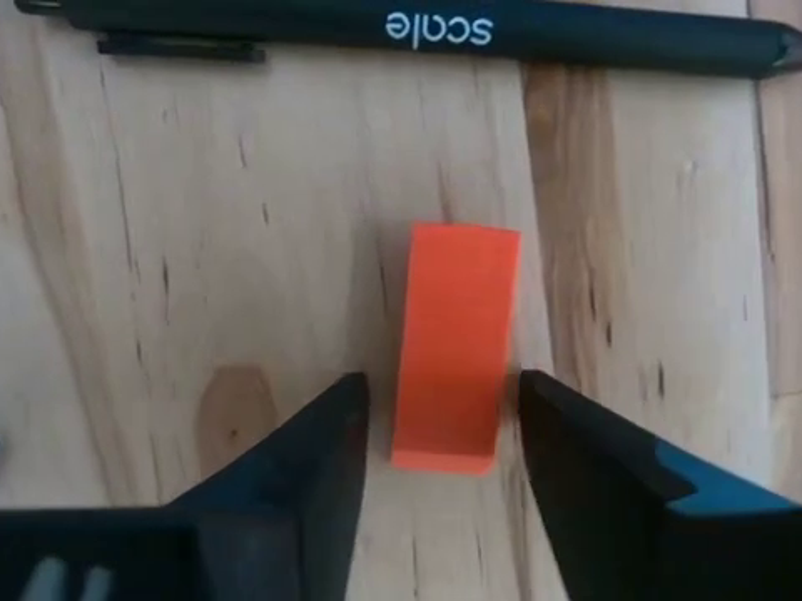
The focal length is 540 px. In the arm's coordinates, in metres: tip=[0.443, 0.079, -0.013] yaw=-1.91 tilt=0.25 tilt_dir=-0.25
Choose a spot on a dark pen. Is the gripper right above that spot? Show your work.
Dark pen: at (423, 29)
Going straight down, the gripper lands at: (450, 394)
Offset right in the picture: about -0.006 m
Offset up in the picture: about 0.065 m
Picture right, in the arm's axes = (cos(yaw), sin(yaw)) = (cos(-1.91), sin(-1.91)) = (-0.333, -0.943)
Picture up, in the arm's axes = (-sin(yaw), cos(yaw)) = (0.943, -0.333)
Move = offset right * picture right + offset up * picture up = -0.006 * (-0.333, -0.943) + 0.065 * (0.943, -0.333) = (0.063, -0.016) m
Goal = tip + move = (0.443, 0.079) + (0.063, -0.016) = (0.506, 0.063) m
Distance to move = sqrt(0.063^2 + (-0.016)^2) = 0.065 m
Lined up (within 0.02 m)? 0.065 >= 0.02, so no
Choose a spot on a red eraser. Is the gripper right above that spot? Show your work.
Red eraser: at (456, 348)
Going straight down, the gripper lands at: (450, 394)
Offset right in the picture: about 0.000 m
Offset up in the picture: about 0.012 m
Picture right, in the arm's axes = (cos(yaw), sin(yaw)) = (cos(-1.91), sin(-1.91)) = (-0.333, -0.943)
Picture up, in the arm's axes = (-sin(yaw), cos(yaw)) = (0.943, -0.333)
Move = offset right * picture right + offset up * picture up = 0.000 * (-0.333, -0.943) + 0.012 * (0.943, -0.333) = (0.011, -0.004) m
Goal = tip + move = (0.443, 0.079) + (0.011, -0.004) = (0.454, 0.075) m
Distance to move = sqrt(0.011^2 + (-0.004)^2) = 0.012 m
Lined up (within 0.02 m)? 0.012 < 0.02, so yes
